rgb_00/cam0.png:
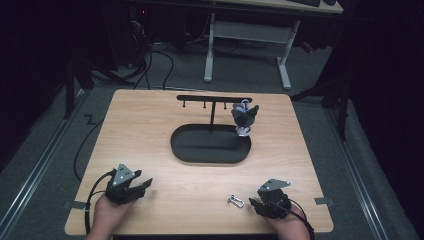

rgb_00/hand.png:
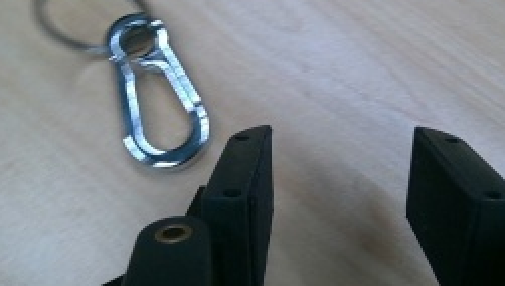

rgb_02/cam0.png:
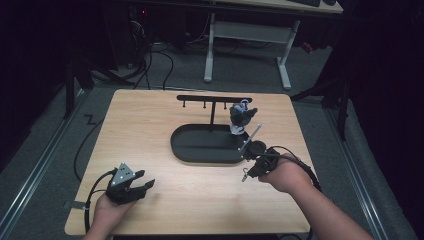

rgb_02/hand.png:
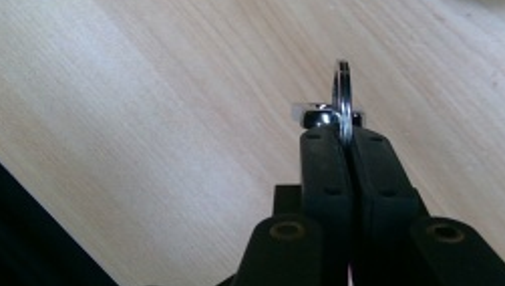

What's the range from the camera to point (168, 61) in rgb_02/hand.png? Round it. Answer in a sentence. The z-distance from the camera to point (168, 61) in rgb_02/hand.png is 22 cm.
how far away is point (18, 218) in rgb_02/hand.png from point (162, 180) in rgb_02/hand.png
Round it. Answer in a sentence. Point (18, 218) in rgb_02/hand.png lies at a distance from point (162, 180) in rgb_02/hand.png of about 8 cm.
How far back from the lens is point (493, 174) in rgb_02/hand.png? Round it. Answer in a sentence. Along the camera's viewing axis, point (493, 174) in rgb_02/hand.png is 21 cm out.
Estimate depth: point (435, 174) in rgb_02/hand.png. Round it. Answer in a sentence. The distance between the lens and point (435, 174) in rgb_02/hand.png is 21 cm.
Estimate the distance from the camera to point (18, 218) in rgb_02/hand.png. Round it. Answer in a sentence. By my estimate, point (18, 218) in rgb_02/hand.png is 24 cm from the camera.
